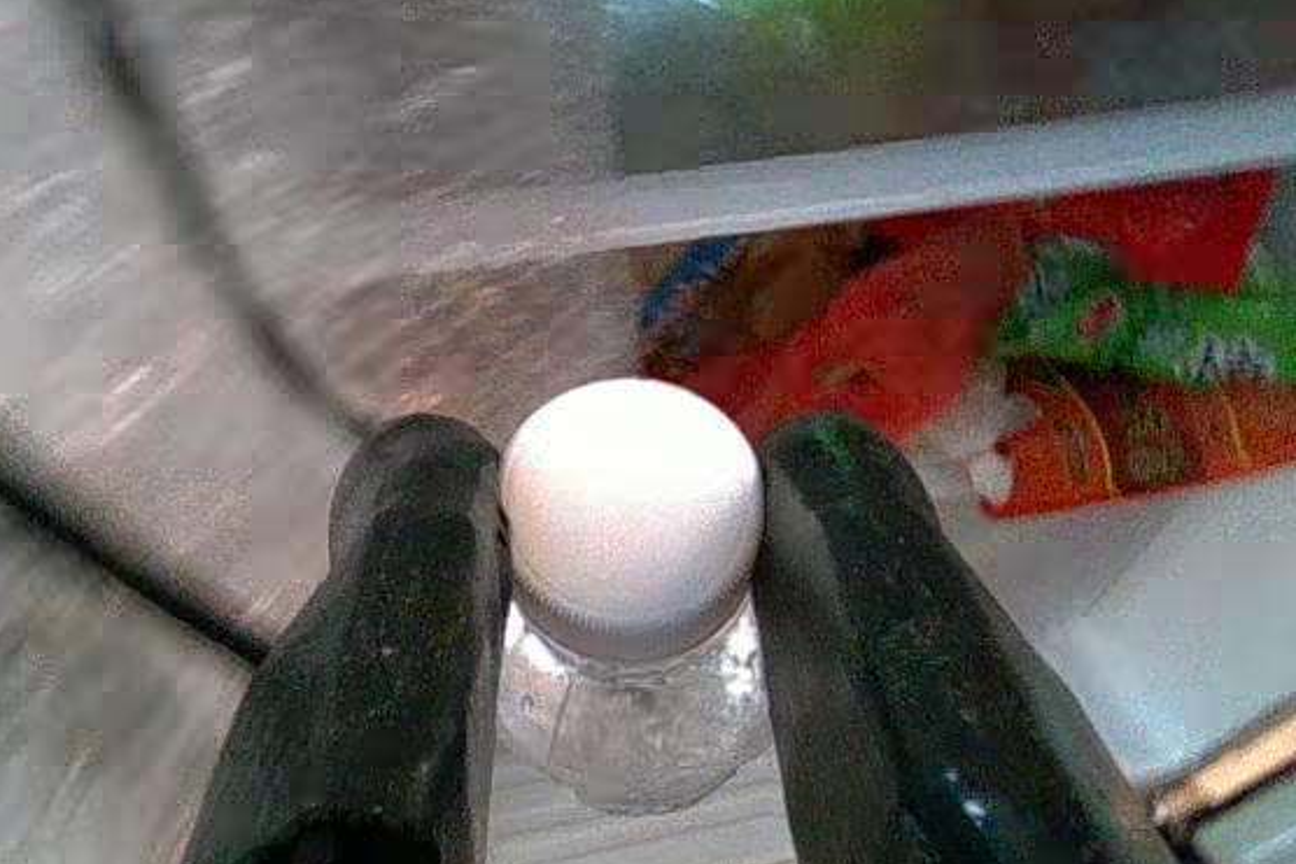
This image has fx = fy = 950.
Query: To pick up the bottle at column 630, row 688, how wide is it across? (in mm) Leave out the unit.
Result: 22
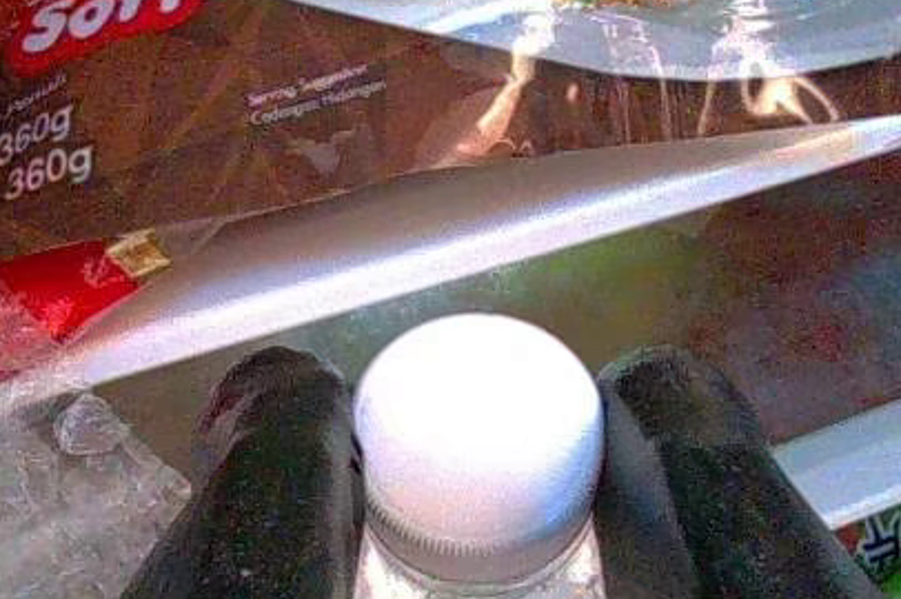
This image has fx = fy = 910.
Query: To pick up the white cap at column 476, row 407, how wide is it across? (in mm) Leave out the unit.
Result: 24
